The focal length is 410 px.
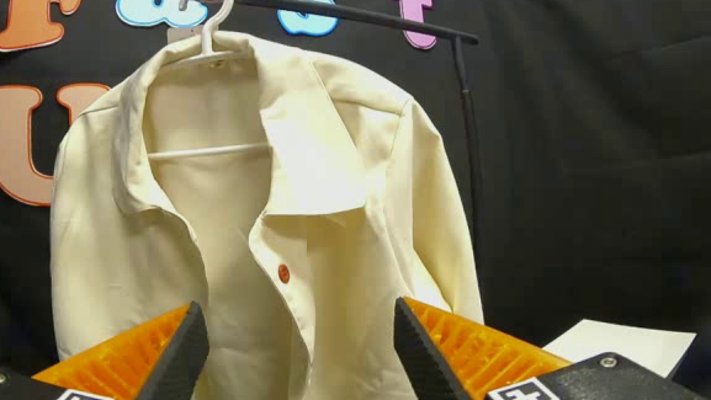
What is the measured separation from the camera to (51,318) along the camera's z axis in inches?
28.40

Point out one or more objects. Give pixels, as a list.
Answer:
- white plastic hanger (208, 35)
- cream button-up jacket (251, 229)

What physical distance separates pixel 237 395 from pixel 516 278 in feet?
4.321

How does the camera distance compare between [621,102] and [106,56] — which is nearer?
[106,56]

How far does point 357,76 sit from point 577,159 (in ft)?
3.942

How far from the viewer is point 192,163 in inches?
13.79

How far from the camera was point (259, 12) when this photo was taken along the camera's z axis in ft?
2.997

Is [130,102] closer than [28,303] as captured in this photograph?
Yes

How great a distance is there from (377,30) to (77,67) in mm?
875

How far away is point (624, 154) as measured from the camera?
3.598 ft

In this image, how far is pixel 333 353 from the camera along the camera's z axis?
1.108 ft

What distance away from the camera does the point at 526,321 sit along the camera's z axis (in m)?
1.392

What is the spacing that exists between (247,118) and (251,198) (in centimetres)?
8.5

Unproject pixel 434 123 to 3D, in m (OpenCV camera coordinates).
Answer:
(0.262, -0.272, 1.248)

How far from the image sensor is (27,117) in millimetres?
648

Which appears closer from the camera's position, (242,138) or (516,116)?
(242,138)

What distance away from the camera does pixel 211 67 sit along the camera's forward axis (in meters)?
0.347

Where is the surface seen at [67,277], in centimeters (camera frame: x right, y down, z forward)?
(-28.0, 10.6, 31.5)
